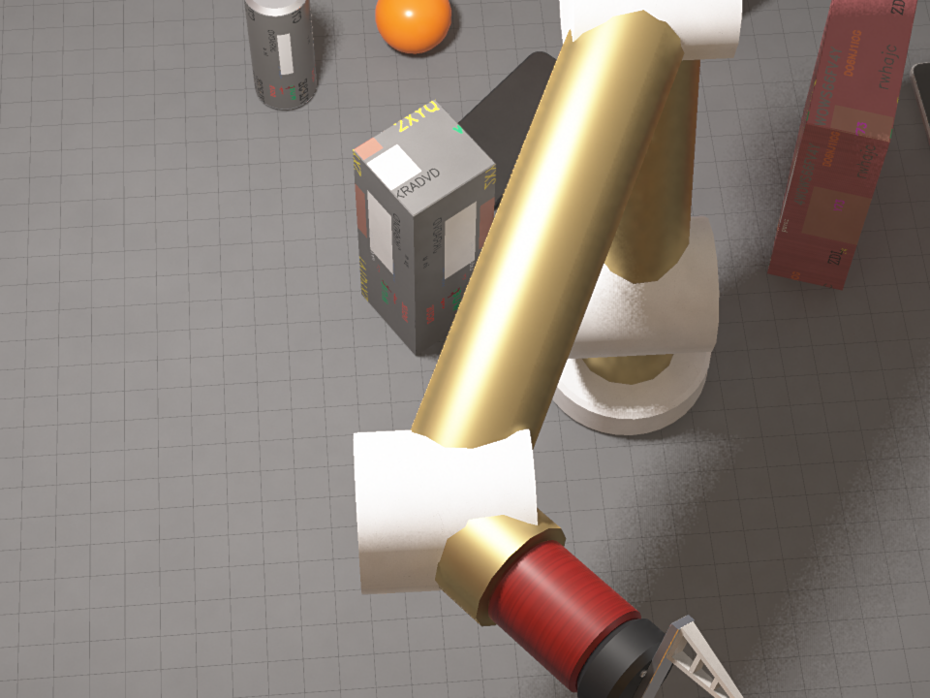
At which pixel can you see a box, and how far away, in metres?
(842, 139), 1.552 metres

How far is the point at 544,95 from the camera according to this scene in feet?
4.587

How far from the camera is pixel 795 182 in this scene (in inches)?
63.47

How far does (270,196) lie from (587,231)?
0.471 m

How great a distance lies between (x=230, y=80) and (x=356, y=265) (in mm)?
217

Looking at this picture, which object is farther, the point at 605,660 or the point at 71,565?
the point at 71,565

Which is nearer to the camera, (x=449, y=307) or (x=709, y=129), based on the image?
(x=449, y=307)

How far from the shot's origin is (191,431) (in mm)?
1652

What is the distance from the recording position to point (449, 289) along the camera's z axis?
163.7 centimetres

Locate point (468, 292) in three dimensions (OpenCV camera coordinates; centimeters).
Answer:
(0.2, -3.7, 136.7)

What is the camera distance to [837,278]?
1709mm

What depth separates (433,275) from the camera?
1.601 meters

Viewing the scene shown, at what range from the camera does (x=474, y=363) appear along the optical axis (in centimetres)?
133.5

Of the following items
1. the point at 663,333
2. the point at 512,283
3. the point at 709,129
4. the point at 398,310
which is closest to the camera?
the point at 512,283

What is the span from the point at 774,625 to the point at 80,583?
51.9cm

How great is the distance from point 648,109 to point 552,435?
35.2 centimetres

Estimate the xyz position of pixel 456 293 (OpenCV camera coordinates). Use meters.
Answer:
(-0.006, -0.043, 1.651)

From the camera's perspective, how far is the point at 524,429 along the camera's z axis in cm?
133.9
